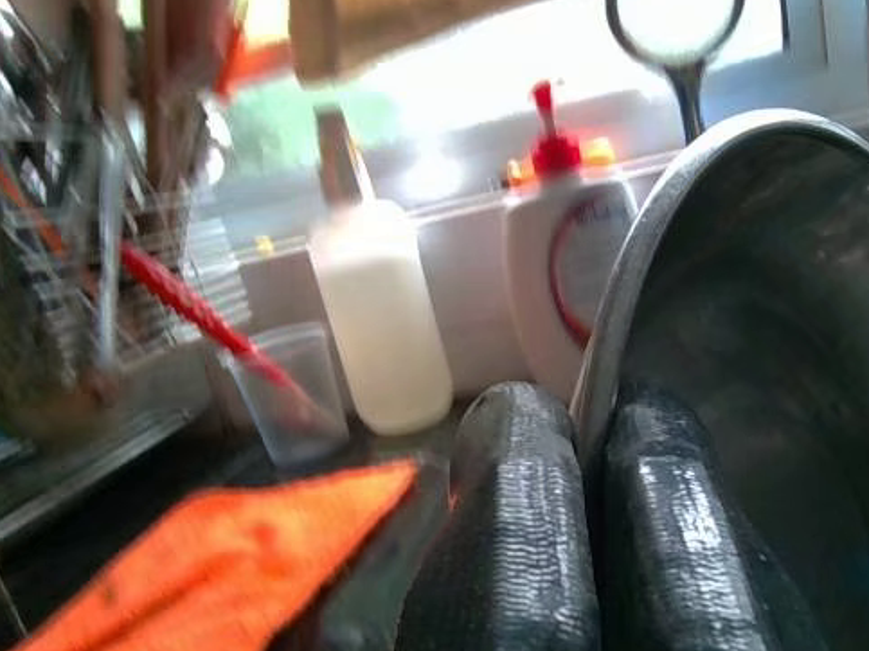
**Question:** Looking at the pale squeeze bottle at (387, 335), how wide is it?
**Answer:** 6.6 cm.

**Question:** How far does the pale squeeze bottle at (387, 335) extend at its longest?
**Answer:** 20.4 cm.

